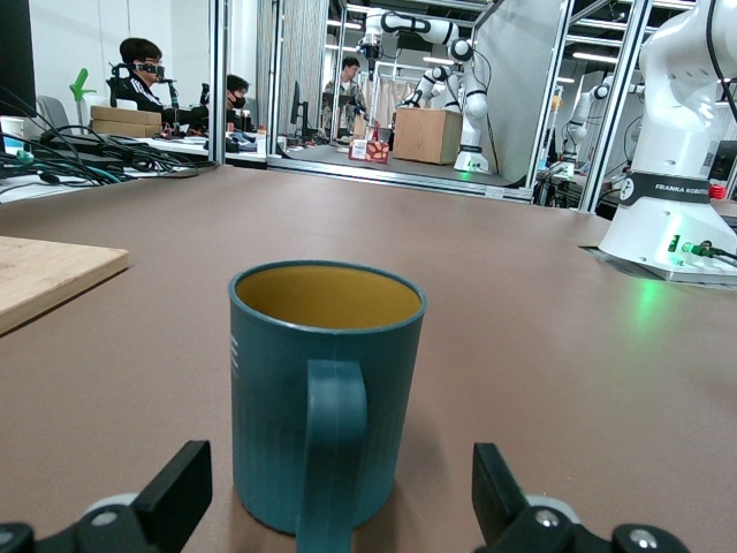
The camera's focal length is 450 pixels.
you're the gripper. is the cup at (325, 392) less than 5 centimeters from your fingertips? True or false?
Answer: true
